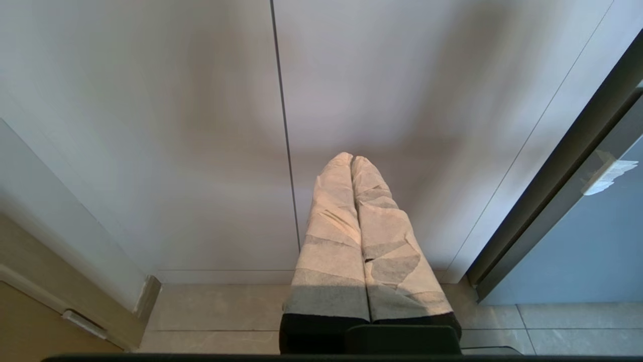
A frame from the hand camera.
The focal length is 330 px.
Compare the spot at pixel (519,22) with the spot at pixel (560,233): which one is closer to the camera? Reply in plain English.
Between the spot at pixel (519,22) and the spot at pixel (560,233), the one closer to the camera is the spot at pixel (519,22).
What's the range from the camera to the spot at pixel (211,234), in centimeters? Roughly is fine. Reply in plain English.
The spot at pixel (211,234) has a depth from the camera of 83 centimeters.
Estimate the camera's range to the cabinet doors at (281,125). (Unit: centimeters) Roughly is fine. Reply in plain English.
Judging by eye, the cabinet doors at (281,125) are 57 centimeters from the camera.
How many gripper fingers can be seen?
There are two gripper fingers, side by side.
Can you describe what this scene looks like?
A gripper wrapped in pale, wrinkled tape points toward large, plain white panels with a dark seam between them. Beige tiles cover the floor, with a wooden frame on the left and a grey panel with a dark frame on the right.
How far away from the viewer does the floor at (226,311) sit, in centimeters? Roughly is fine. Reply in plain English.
From the lens, the floor at (226,311) is about 101 centimeters away.
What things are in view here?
White panels, a tape-wrapped gripper, a tiled floor, a wooden frame and a grey panel with a dark frame.
